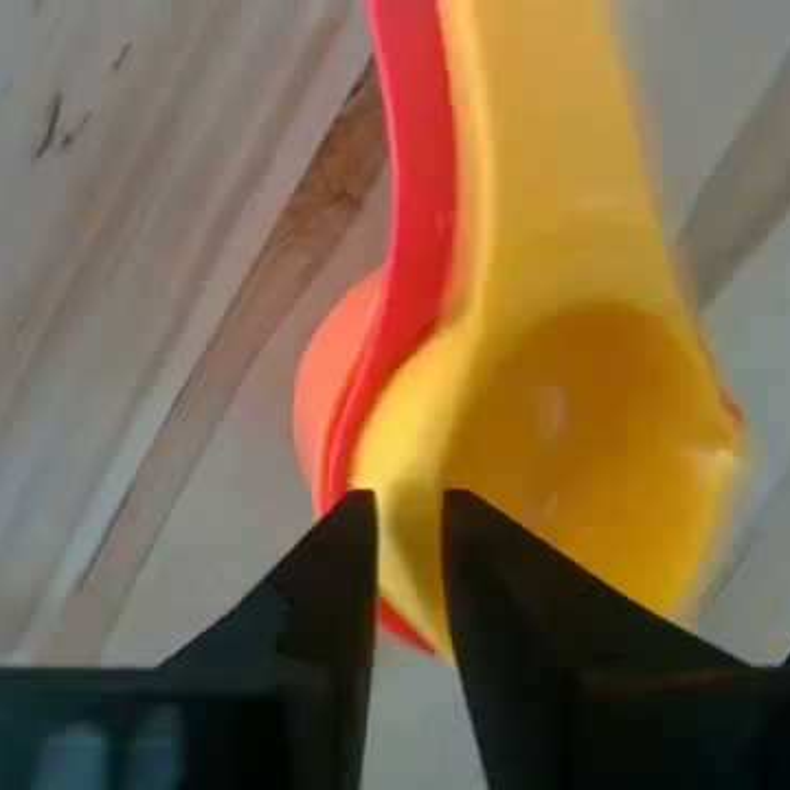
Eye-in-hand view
[INFO] Aim at the small yellow plastic measuring cup at (554, 409) image vertical direction: Up
[INFO] side shift to align with the small yellow plastic measuring cup at (554, 409): Right 2.6 cm
[INFO] forward distance from the gripper tips along the tool axis to the small yellow plastic measuring cup at (554, 409): 2.3 cm
